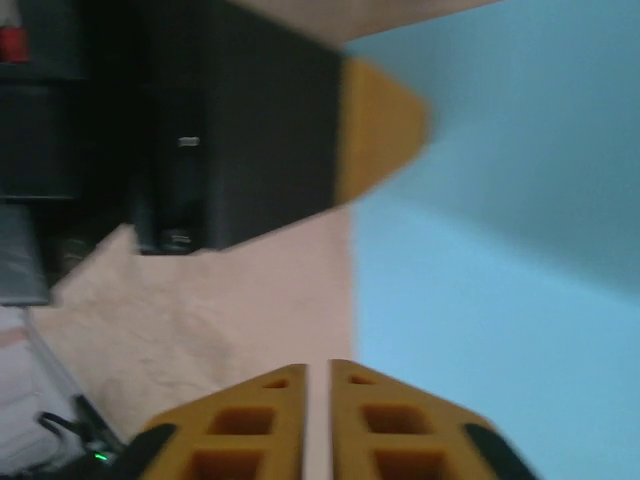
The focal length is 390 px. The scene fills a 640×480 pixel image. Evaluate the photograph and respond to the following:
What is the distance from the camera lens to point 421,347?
0.141 m

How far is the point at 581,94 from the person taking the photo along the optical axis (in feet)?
0.311

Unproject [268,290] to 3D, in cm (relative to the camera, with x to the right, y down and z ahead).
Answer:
(-2.4, 2.6, 19.1)

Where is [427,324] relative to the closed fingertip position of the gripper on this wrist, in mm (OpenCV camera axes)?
(38, -3, 44)

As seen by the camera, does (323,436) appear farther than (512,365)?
Yes

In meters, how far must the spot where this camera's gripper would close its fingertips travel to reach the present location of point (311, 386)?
0.100

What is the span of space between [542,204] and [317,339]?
108 mm

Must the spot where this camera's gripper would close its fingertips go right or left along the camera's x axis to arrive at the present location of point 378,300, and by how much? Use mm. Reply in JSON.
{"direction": "right", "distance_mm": 22}

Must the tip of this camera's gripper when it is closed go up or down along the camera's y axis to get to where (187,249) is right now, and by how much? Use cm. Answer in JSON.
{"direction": "up", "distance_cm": 3.1}

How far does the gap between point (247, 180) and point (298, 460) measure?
0.059m

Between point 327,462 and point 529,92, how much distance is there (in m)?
0.180

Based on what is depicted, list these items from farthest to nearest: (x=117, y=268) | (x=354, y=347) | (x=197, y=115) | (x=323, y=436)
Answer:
(x=117, y=268) → (x=323, y=436) → (x=354, y=347) → (x=197, y=115)

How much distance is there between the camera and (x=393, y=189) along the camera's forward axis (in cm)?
13.4

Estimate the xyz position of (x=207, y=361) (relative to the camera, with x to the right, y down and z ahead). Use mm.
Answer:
(-70, 78, 248)

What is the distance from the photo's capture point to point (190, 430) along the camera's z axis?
0.062m

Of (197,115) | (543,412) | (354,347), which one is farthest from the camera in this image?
(354,347)

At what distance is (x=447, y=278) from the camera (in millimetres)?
129

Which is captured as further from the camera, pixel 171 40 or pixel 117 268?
pixel 117 268

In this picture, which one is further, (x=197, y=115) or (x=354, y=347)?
(x=354, y=347)

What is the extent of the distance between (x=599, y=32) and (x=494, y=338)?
0.282ft

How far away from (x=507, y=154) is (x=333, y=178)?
5.1 centimetres

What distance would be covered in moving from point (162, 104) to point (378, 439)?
8.4cm

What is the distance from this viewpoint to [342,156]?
95 millimetres

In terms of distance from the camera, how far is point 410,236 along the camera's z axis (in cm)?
13.4

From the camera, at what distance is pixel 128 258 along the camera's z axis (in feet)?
0.954

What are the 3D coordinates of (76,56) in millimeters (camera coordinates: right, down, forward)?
(-40, -30, 66)

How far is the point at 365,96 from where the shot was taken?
0.301 feet
